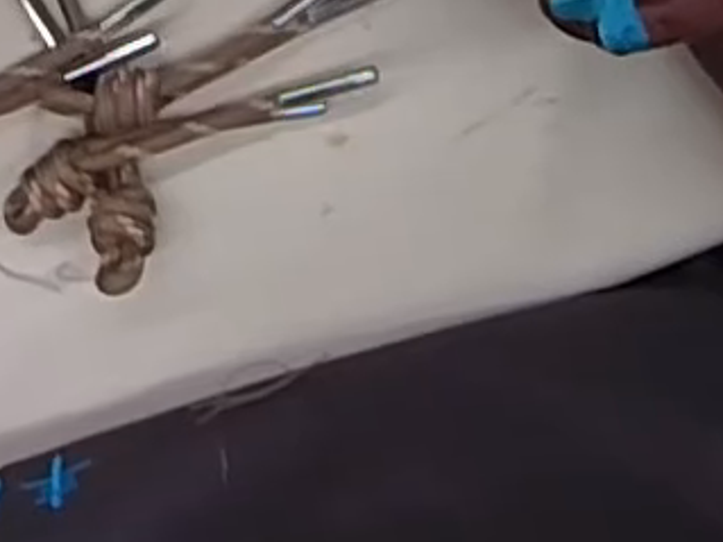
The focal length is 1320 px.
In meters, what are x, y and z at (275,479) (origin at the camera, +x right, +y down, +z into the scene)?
(-0.019, 0.045, 0.292)

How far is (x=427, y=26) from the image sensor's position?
1.083 feet

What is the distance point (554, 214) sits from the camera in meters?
0.338

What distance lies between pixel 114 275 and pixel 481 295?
93 millimetres

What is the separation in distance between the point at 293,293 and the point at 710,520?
0.359 feet

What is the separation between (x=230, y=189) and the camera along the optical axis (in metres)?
0.328

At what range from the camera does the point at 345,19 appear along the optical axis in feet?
1.064

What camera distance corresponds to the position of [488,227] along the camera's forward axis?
0.338 metres

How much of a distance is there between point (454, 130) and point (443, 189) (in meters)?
0.015

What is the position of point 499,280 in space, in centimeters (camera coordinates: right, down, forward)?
(3.4, 0.2, 33.8)

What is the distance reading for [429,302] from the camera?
33.7cm

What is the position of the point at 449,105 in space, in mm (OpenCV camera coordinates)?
(22, -42, 334)

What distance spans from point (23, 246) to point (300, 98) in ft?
0.256

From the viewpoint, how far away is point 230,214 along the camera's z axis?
329mm

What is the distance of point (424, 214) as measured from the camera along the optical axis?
0.336 meters

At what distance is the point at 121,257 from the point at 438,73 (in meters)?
0.092

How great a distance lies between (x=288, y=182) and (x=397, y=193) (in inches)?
1.08

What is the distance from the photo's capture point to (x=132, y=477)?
0.297 meters
